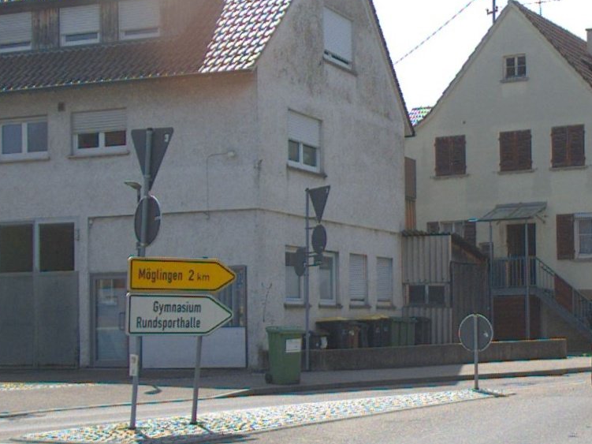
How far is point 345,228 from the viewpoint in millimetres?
32490

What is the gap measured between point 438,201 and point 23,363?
15.9m

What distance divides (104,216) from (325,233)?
568 cm

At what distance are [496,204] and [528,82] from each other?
379 centimetres

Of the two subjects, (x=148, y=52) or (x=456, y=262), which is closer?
(x=148, y=52)

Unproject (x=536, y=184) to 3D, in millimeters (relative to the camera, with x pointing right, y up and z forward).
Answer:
(7507, 1143, 39360)

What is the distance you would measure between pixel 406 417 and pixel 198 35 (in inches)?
568

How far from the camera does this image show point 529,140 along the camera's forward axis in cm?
3953

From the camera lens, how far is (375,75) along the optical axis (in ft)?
113

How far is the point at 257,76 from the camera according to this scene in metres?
28.2

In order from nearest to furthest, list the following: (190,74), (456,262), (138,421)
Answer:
(138,421) → (190,74) → (456,262)

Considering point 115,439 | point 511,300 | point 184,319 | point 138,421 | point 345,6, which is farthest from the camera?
point 511,300

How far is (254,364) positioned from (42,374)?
16.3 ft

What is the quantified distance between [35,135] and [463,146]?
15222mm

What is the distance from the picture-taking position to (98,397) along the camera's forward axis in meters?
22.9

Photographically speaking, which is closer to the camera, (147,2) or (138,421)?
(138,421)

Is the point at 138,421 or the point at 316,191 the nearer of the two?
the point at 138,421

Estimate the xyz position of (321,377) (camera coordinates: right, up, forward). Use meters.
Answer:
(0.51, -3.01, 25.84)

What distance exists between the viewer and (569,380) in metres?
24.8

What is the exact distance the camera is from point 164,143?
1145 inches

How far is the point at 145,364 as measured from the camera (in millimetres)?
28814

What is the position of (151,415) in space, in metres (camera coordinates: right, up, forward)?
(-2.14, -2.75, 19.15)

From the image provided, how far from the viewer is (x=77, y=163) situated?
98.5 ft
